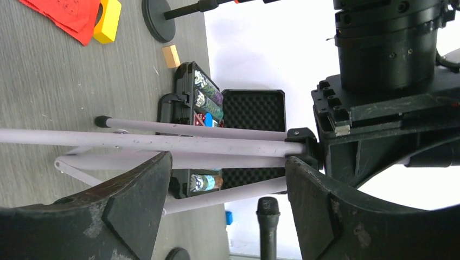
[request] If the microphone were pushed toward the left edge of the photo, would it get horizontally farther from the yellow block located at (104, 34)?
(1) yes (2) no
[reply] 2
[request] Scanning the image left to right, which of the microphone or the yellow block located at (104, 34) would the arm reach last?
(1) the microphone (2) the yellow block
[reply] 1
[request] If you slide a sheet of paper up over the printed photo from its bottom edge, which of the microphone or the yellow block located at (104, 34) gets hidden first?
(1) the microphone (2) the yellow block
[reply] 1
